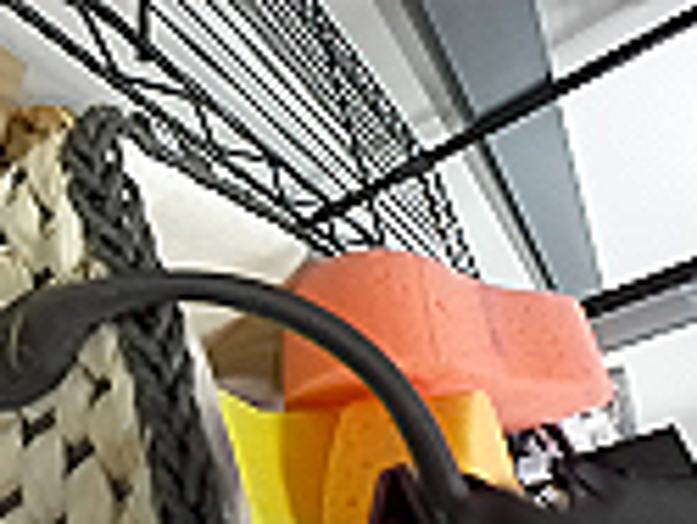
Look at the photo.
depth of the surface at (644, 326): 1928 mm
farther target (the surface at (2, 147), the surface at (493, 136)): The surface at (493, 136)
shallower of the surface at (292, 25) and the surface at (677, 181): The surface at (292, 25)
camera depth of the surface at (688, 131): 952 mm
